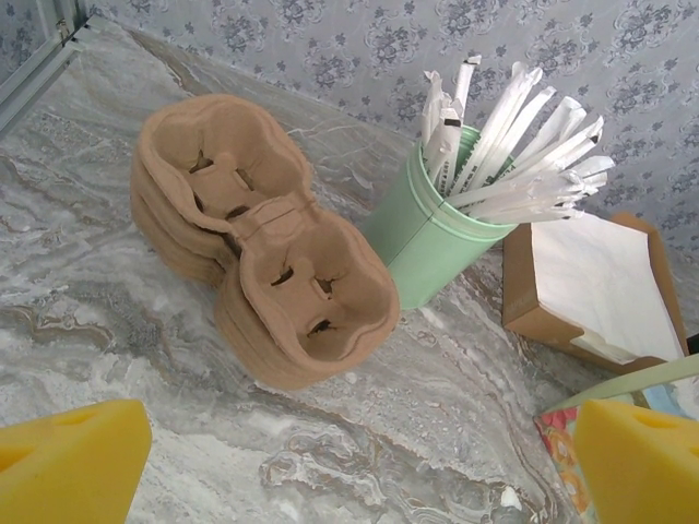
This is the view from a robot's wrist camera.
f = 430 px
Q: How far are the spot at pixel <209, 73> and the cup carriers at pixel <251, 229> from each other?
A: roughly 0.329 m
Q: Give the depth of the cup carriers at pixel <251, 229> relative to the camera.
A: roughly 0.283 m
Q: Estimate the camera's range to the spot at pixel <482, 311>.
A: roughly 0.478 m
